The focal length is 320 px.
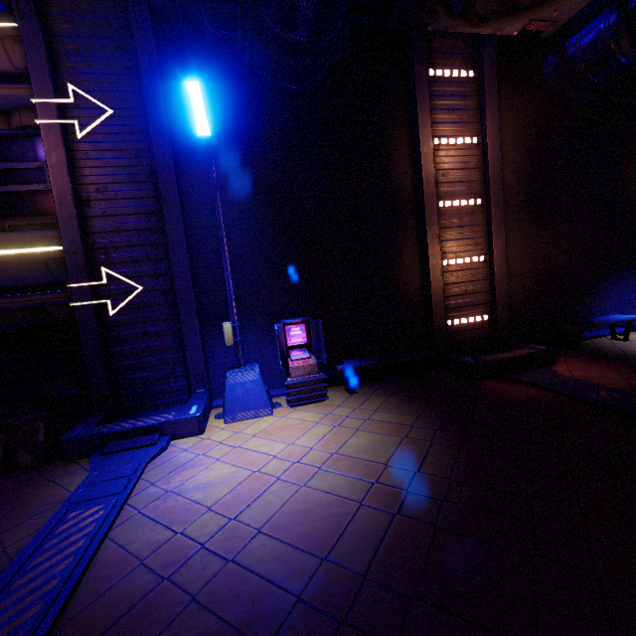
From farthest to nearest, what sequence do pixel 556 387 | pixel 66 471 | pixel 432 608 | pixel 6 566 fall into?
1. pixel 556 387
2. pixel 66 471
3. pixel 6 566
4. pixel 432 608

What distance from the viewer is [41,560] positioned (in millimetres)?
3492

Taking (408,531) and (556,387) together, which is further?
(556,387)

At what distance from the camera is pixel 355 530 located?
3.52 meters

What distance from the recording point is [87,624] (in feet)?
9.19

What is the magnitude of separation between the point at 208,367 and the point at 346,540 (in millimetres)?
5783

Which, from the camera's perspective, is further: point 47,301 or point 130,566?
point 47,301

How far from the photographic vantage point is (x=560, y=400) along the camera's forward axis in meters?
6.09

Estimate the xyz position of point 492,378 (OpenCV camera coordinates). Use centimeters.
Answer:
(425, 146, 775)

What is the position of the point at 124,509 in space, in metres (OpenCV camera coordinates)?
(-2.64, 2.61, 4.34)

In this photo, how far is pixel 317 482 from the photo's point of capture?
4441 millimetres

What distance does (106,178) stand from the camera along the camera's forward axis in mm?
7168

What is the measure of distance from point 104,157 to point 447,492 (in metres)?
9.17

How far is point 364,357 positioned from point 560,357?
18.1 feet

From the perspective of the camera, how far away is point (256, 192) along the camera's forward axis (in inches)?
317

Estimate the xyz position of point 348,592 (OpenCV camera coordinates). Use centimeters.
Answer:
(27, 244, 282)

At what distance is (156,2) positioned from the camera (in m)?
6.82

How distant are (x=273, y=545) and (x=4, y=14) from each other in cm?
1130

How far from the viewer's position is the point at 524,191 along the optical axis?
9.77 metres

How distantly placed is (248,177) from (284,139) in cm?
135

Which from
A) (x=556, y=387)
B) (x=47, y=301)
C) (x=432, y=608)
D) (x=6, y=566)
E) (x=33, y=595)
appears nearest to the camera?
(x=432, y=608)

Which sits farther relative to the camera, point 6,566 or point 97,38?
point 97,38

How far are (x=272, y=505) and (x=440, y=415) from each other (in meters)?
3.56
